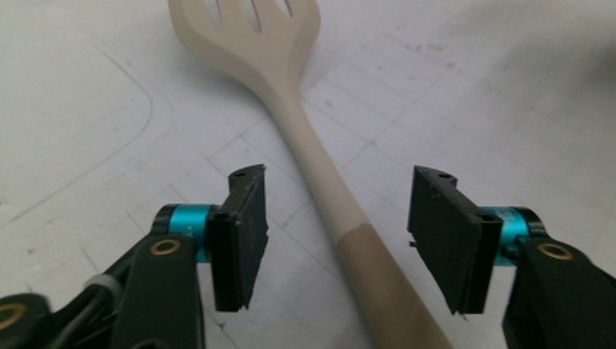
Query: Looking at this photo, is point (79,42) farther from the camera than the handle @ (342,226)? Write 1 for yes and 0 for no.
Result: 1
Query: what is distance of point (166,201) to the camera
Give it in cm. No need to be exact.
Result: Looks like 13 cm.
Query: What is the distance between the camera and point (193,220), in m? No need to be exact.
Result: That's 0.08 m.
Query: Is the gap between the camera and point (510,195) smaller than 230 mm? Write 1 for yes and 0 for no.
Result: 1
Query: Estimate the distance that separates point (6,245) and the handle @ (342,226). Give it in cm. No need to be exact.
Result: Looks like 13 cm.
